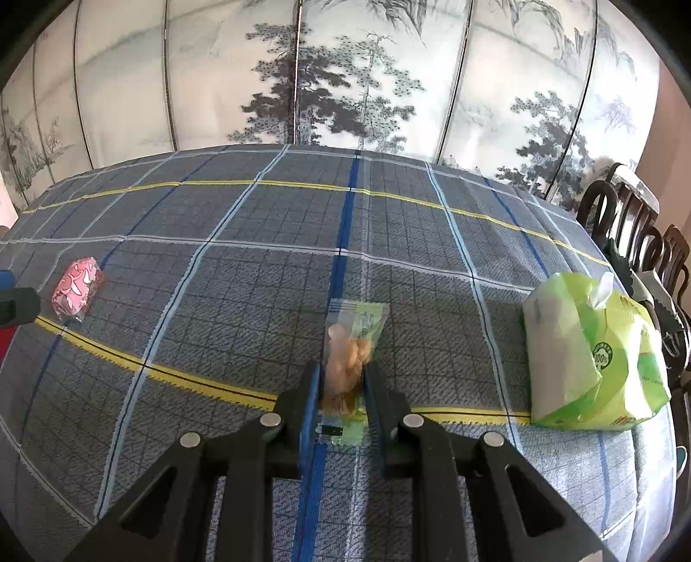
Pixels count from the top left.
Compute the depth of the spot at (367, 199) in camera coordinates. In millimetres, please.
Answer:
approximately 249 mm
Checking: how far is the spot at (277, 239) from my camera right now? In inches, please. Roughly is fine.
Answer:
approximately 8 in
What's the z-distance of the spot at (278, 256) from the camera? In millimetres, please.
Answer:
approximately 183 mm
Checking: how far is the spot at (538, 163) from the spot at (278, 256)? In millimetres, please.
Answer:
approximately 1045 mm
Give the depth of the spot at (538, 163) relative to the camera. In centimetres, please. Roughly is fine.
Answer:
approximately 69 cm
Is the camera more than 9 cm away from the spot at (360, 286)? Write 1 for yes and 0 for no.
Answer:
1
